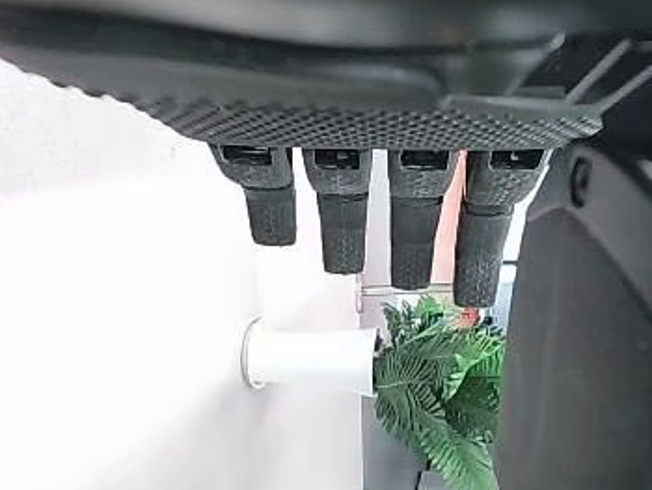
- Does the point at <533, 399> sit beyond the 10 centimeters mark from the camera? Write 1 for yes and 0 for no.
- 0
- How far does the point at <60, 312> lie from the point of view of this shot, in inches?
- 42.6 inches
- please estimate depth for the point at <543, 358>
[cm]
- 7.5 centimeters
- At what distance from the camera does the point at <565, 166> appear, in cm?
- 6.8 centimeters
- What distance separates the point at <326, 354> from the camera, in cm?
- 172.9 centimeters
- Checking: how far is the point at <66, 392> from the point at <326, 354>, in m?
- 0.819 meters
